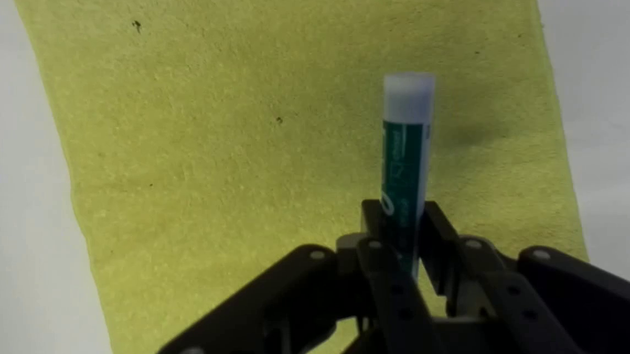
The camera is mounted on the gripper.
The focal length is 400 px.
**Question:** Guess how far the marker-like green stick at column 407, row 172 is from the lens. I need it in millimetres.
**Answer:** approximately 147 millimetres

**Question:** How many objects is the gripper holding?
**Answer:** Just one.

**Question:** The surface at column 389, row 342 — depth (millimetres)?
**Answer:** approximately 78 millimetres

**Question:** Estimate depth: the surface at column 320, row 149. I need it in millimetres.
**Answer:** approximately 254 millimetres

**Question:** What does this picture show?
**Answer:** A black gripper is holding a green and white stick with a white end above a yellow sheet lying on a white surface.

